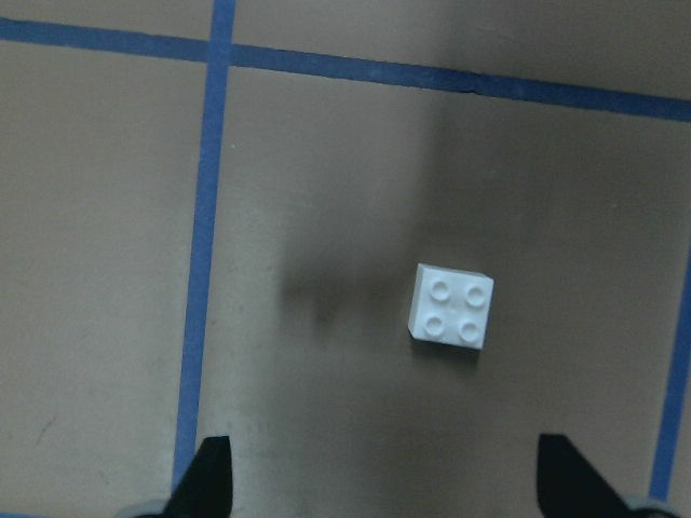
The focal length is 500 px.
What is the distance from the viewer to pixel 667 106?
0.23 metres

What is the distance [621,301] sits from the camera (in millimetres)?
247

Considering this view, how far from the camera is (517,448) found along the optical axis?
255 mm

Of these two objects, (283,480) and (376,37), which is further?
(283,480)

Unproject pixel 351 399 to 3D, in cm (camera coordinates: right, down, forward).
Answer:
(0.2, 7.0, 25.2)

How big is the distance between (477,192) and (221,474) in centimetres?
17.0

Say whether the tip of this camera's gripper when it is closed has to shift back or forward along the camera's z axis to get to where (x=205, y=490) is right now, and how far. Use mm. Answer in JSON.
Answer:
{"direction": "back", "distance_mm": 42}

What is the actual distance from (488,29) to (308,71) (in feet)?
0.28

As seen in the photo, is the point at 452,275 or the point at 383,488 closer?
the point at 452,275

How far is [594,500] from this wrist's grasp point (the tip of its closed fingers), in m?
0.07

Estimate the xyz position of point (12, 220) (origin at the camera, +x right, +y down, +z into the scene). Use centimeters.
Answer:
(-16.3, -2.0, 24.2)

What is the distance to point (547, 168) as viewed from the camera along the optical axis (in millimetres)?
239

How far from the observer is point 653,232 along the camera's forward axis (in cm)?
24.3

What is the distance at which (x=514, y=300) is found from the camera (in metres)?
0.25

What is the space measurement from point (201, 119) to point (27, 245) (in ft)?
0.35

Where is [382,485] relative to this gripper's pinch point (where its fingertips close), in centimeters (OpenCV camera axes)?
(0.5, 5.7, 9.6)

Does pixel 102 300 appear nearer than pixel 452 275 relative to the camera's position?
No

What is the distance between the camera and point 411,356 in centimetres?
25.0

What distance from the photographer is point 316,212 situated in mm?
242

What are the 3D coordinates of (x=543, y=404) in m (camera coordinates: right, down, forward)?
(0.099, 0.072, 0.253)

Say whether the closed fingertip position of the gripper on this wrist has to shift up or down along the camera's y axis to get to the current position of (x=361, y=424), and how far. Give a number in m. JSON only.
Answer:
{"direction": "down", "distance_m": 0.025}

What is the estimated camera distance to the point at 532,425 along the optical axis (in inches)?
9.99

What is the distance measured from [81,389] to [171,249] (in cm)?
8.5

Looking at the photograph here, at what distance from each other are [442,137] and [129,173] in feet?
0.49

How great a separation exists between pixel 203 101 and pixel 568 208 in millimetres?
181
